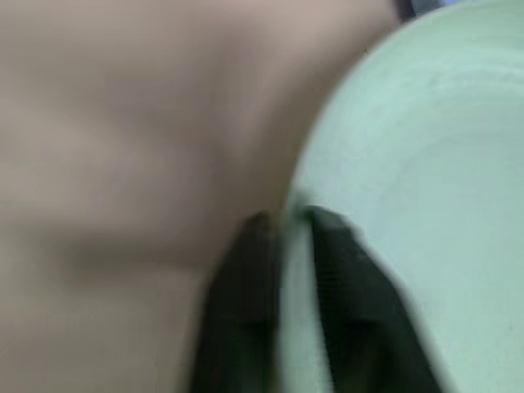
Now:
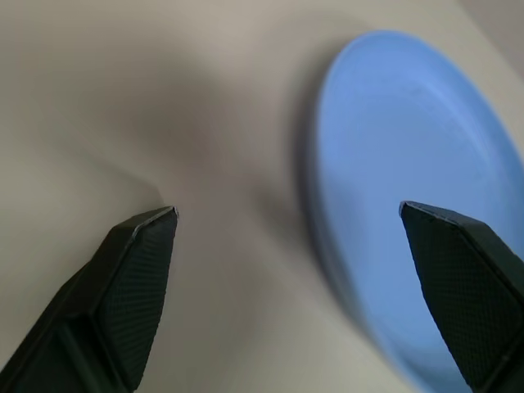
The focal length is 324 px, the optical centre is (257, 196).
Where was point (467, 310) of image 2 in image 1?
on the gripper
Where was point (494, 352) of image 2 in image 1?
on the gripper
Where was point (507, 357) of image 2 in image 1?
on the gripper
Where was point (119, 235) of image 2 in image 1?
on the gripper
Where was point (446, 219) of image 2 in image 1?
on the gripper
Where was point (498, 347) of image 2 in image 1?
on the gripper
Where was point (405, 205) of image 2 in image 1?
on the gripper
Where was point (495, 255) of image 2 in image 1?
on the gripper
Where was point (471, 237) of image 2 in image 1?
on the gripper
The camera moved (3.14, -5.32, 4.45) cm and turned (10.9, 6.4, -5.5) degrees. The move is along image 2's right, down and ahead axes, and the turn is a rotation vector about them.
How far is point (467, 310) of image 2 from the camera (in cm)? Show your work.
In image 1: it moves with the camera, so can't triangulate
Depth: about 7.0 cm
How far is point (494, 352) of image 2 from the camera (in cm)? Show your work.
In image 1: it moves with the camera, so can't triangulate
Depth: about 6.2 cm
